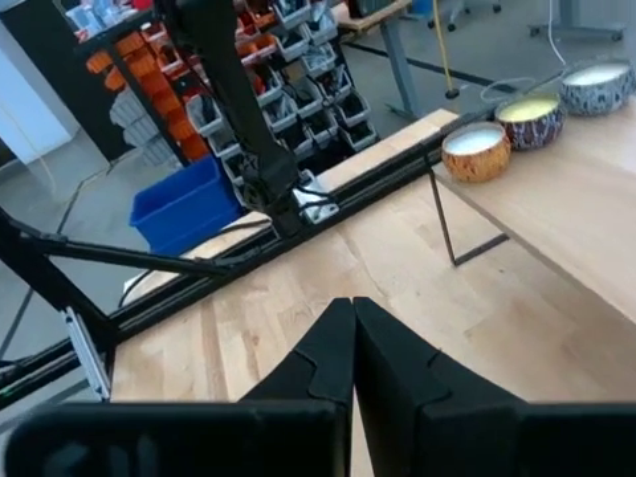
Does the spot at pixel x=325, y=61 appear deeper in the image than the orange tin near x=475, y=150?
Answer: Yes.
Does the spot at pixel x=555, y=259 appear deeper in the image than the blue bin near x=187, y=206?
Answer: No.
Does the spot at pixel x=16, y=191 appear deeper in the image than the spot at pixel x=174, y=372?
Answer: Yes.
Does the spot at pixel x=447, y=270 appear deeper in the image than the spot at pixel x=306, y=178?
Answer: No.
Give me the depth of the spot at pixel x=579, y=68.
Answer: About 43.8 cm.
How far is it from the orange tin near x=475, y=150 over to the blue bin near x=187, y=206?
Answer: About 198.8 cm.
